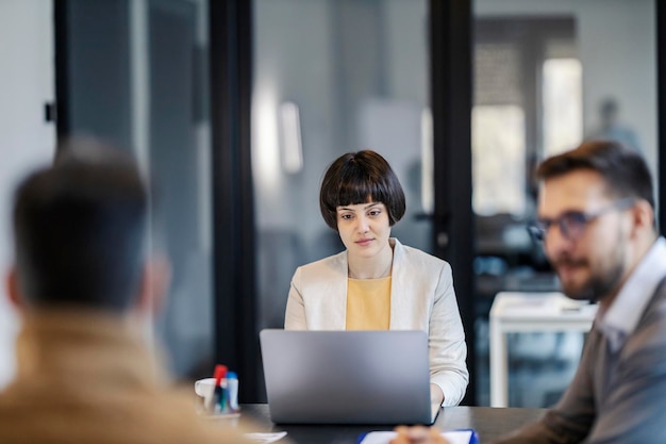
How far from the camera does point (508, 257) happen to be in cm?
752

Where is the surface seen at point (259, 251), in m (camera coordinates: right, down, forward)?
(-0.36, 0.15, 7.88)

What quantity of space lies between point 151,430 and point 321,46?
5.92 m

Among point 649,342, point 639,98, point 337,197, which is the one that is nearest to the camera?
point 649,342

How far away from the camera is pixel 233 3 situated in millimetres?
7853

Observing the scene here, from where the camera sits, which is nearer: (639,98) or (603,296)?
(603,296)

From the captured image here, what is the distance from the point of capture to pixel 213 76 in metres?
7.82

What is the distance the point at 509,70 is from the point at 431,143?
492 mm

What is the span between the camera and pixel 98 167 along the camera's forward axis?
6.82ft

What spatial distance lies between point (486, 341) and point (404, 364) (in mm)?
3758

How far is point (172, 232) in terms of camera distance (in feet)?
26.0

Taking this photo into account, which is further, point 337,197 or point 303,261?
point 303,261

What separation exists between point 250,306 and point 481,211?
1.24m

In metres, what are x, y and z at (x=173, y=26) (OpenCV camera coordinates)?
(-0.78, -0.95, 7.87)

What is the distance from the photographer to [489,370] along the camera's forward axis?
24.7 feet

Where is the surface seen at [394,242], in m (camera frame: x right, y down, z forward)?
(0.19, 0.06, 5.13)

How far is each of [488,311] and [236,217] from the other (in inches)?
51.8

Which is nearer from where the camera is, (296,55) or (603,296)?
(603,296)

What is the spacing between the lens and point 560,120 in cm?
742

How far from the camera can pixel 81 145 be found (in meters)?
2.16

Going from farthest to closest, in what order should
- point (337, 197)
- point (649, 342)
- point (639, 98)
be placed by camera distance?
point (639, 98)
point (337, 197)
point (649, 342)

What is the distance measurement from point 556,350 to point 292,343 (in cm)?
377

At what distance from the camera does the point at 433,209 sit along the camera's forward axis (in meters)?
7.53
